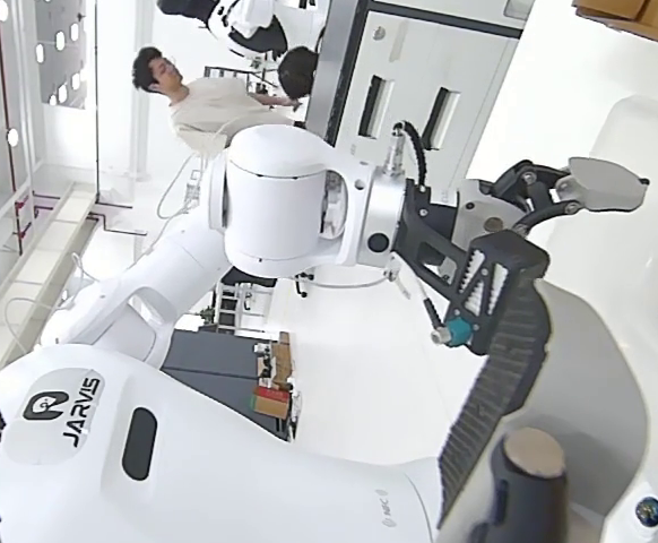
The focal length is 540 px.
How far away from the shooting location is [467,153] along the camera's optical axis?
3.779ft

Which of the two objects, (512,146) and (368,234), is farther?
(512,146)

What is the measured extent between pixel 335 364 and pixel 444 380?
63.24 inches

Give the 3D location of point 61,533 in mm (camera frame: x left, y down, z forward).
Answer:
(177, 173, 326)

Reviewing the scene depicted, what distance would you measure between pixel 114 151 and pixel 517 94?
647.7 cm

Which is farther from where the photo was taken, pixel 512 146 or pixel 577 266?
pixel 512 146

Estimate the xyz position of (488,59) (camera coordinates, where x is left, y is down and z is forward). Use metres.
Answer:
(-0.285, -0.389, 1.064)

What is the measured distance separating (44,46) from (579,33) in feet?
21.995

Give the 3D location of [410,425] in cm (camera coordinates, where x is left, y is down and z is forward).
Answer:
(-39.6, 81.9, 287.8)

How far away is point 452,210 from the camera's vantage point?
1.291 ft

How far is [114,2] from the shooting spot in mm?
5822

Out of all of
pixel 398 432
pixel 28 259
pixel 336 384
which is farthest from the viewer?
pixel 28 259

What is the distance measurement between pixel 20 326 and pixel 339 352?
11.807 ft

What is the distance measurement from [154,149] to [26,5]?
198.8cm

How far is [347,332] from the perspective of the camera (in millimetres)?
4087

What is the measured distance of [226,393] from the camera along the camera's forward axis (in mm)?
4525

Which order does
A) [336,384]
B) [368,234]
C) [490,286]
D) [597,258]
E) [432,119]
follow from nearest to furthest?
[490,286] < [368,234] < [597,258] < [432,119] < [336,384]

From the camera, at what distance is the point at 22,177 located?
6.159 m

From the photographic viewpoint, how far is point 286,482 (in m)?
0.456

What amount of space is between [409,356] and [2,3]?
18.137 ft

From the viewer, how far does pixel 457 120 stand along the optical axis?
1113mm

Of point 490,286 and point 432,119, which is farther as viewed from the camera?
point 432,119

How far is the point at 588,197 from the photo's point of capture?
0.373 metres
